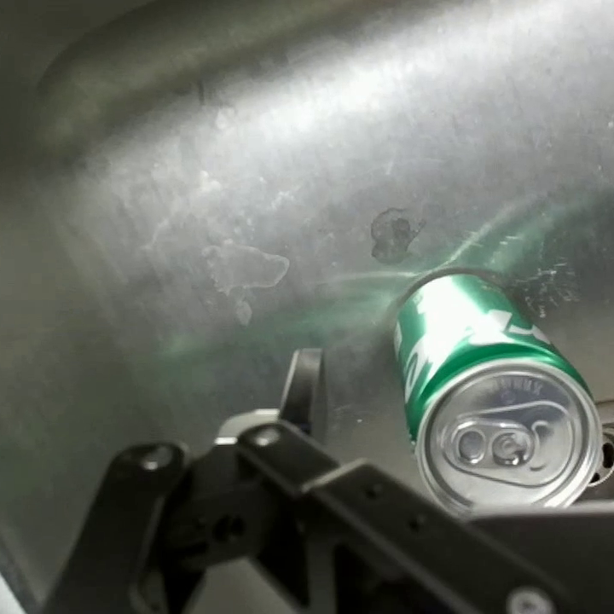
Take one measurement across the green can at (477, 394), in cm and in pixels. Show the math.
Actual size: about 5.3 cm
Edges: (404, 406), (581, 378)
Apparent size = sqrt((581 - 404)^2 + (406 - 378)^2) = 179 px
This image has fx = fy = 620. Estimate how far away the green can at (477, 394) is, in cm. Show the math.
Distance from the camera = focal length * actual size / apparent size = 620 * 5.3 / 179 = 18.4 cm
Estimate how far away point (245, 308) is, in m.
0.274
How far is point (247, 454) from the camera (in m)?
0.108
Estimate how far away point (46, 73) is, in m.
0.224
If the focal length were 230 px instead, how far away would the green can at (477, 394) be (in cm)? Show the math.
Distance from the camera = focal length * actual size / apparent size = 230 * 5.3 / 179 = 6.8 cm
